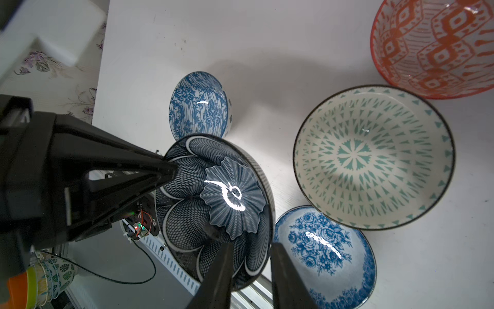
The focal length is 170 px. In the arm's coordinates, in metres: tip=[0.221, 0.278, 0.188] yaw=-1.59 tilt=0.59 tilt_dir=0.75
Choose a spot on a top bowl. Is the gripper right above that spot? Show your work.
Top bowl: pixel (374, 147)
Where the gripper would land: (265, 230)
Error right in the image: about 0.081 m
Error up in the image: about 0.054 m
Image right, in the arm's axes = (cos(yaw), sin(yaw)) = (cos(-1.59), sin(-1.59)) = (-0.019, -1.000)
Image up, in the arm's axes = (-sin(yaw), cos(yaw)) = (1.000, -0.019)
Move = error right * image right + error up * image up = 0.081 * (-0.019, -1.000) + 0.054 * (1.000, -0.019) = (0.052, -0.082) m
New position = tip + move = (0.221, 0.278) + (0.052, -0.082) = (0.273, 0.196) m
Length of the move = sqrt(0.052^2 + (-0.082)^2) = 0.097 m
Lined up (within 0.02 m)? 0.097 >= 0.02, so no
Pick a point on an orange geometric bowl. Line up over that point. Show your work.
Orange geometric bowl: pixel (433, 37)
Where the gripper would land: (265, 230)
Error right in the image: about 0.136 m
Error up in the image: about 0.163 m
Image right, in the arm's axes = (cos(yaw), sin(yaw)) = (cos(-1.59), sin(-1.59)) = (-0.019, -1.000)
Image up, in the arm's axes = (-sin(yaw), cos(yaw)) = (1.000, -0.019)
Move = error right * image right + error up * image up = 0.136 * (-0.019, -1.000) + 0.163 * (1.000, -0.019) = (0.160, -0.139) m
New position = tip + move = (0.221, 0.278) + (0.160, -0.139) = (0.381, 0.139) m
Length of the move = sqrt(0.160^2 + (-0.139)^2) = 0.212 m
Lined up before moving (within 0.02 m)? 0.212 >= 0.02, so no
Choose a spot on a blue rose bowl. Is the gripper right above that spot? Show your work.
Blue rose bowl: pixel (199, 113)
Where the gripper would land: (265, 230)
Error right in the image: about -0.175 m
Error up in the image: about 0.108 m
Image right, in the arm's axes = (cos(yaw), sin(yaw)) = (cos(-1.59), sin(-1.59)) = (-0.019, -1.000)
Image up, in the arm's axes = (-sin(yaw), cos(yaw)) = (1.000, -0.019)
Move = error right * image right + error up * image up = -0.175 * (-0.019, -1.000) + 0.108 * (1.000, -0.019) = (0.111, 0.173) m
New position = tip + move = (0.221, 0.278) + (0.111, 0.173) = (0.332, 0.451) m
Length of the move = sqrt(0.111^2 + 0.173^2) = 0.206 m
Lined up (within 0.02 m)? 0.206 >= 0.02, so no
